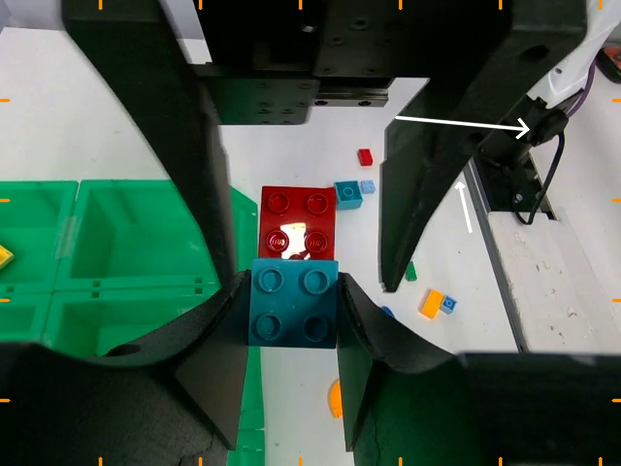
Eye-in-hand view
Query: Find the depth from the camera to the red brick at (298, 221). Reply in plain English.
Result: Approximately 15.9 cm.
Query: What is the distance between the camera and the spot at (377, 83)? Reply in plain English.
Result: Depth: 16.2 cm.
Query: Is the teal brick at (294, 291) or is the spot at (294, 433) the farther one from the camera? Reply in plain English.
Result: The more distant is the spot at (294, 433).
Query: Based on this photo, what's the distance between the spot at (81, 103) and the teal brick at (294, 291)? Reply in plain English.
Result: About 55.0 cm.
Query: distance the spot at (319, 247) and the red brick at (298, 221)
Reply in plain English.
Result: Approximately 1.4 cm.
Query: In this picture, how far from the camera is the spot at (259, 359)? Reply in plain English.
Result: About 36.6 cm from the camera.
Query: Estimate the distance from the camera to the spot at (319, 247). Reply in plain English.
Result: Maybe 15.7 cm.
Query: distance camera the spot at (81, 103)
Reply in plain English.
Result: Around 53.3 cm.
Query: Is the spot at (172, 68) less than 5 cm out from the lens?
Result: No.
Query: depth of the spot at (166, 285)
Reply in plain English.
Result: Looks like 34.2 cm.
